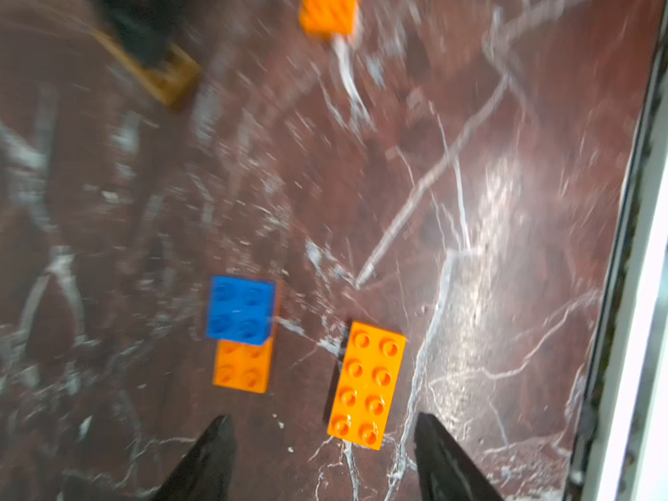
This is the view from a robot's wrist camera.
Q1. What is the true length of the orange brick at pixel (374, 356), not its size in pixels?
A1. 64 millimeters.

